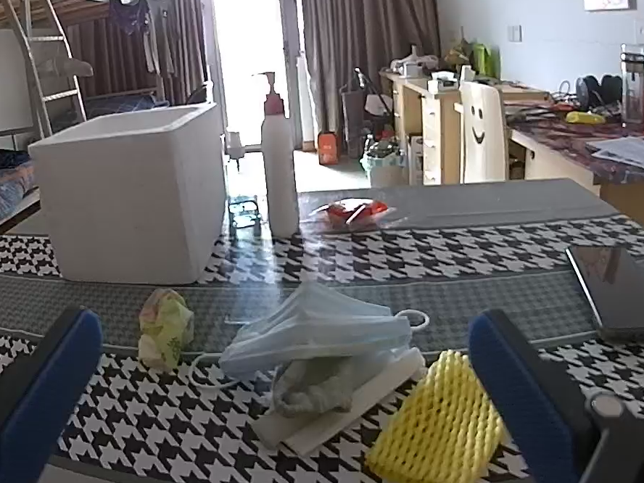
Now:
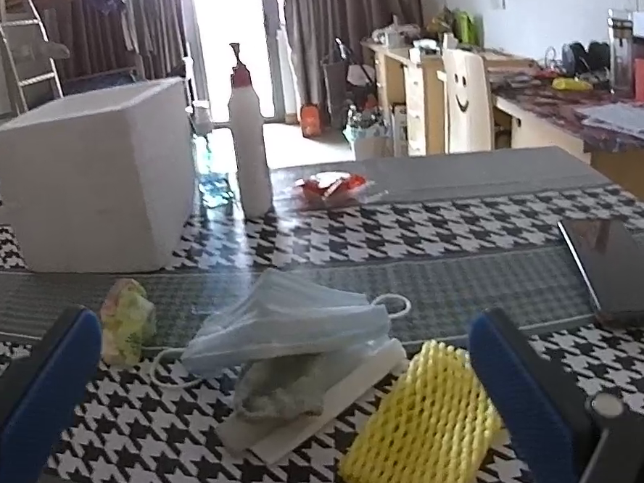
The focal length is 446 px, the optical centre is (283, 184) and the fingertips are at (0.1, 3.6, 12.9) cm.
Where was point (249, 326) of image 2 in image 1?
[286, 330]
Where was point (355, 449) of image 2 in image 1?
[380, 442]
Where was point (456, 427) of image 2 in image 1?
[470, 424]
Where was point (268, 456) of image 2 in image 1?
[300, 448]
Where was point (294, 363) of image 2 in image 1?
[327, 364]
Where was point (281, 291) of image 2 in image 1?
[317, 299]
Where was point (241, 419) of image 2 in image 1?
[278, 414]
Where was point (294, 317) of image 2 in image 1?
[328, 322]
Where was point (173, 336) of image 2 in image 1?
[209, 342]
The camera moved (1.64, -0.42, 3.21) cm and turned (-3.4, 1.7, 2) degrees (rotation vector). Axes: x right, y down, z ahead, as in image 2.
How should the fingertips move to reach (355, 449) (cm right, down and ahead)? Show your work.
Match in image 1: (380, 442)
Lens distortion: noticeable, but triangulation still works here
With the camera's turn undone = (380, 442) rotated by (3.4, -1.7, -2) degrees = (372, 403)
Disparity in y = 403 - 449 = -46 px
Pixels from centre = 403 - 184 = 219 px
Depth = (focal length * move down - pixels from centre * move ahead) / disparity = (446 * (-0.42) - 219 * 3.21) / (-46) = (-187.32 - 702.99) / (-46) = -890.31 / (-46) = 19.4 cm
Right of the camera: about 3.6 cm
Down from the camera: about 13.4 cm
Offset = (right, down, depth) - fingertips = (3.6, 13.4, 19.4) - (0.1, 3.6, 12.9) = (3.5, 9.8, 6.5) cm
If I closed now, would that point be between the fingertips? no
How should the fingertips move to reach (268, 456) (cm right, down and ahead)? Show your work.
Match in image 1: (300, 448)
Lens distortion: noticeable, but triangulation still works here
With the camera's turn undone = (300, 448) rotated by (3.4, -1.7, -2) degrees = (295, 413)
Disparity in y = 413 - 456 = -43 px
Pixels from centre = 413 - 184 = 229 px
Depth = (focal length * move down - pixels from centre * move ahead) / disparity = (446 * (-0.42) - 229 * 3.21) / (-43) = (-187.32 - 735.09) / (-43) = -922.41 / (-43) = 21.5 cm
Right of the camera: about -0.8 cm
Down from the camera: about 15.2 cm
Offset = (right, down, depth) - fingertips = (-0.8, 15.2, 21.5) - (0.1, 3.6, 12.9) = (-0.9, 11.6, 8.6) cm
If I closed now, would that point be between the fingertips? no
